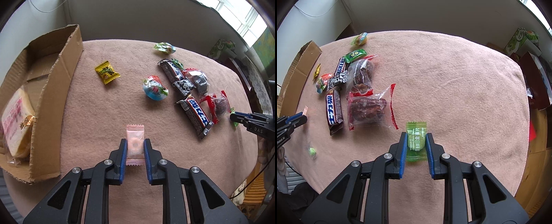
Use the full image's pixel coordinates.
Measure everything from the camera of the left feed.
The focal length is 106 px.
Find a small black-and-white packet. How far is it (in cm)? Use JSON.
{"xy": [184, 85], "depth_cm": 15.6}
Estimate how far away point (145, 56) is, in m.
0.20
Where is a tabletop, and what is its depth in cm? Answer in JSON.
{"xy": [96, 107], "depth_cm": 14.5}
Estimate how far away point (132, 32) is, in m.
0.52
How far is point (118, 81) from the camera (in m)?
0.16
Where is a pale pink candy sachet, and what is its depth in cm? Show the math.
Position in the image: (135, 145)
Endpoints: (135, 124), (135, 165)
Apparent span = 165 - 124 = 41 px
True span ≈ 4.8 cm
Depth = focal length * true span / apparent span = 106 * 4.8 / 41 = 12.4 cm
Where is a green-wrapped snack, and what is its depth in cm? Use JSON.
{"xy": [165, 48], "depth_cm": 19.3}
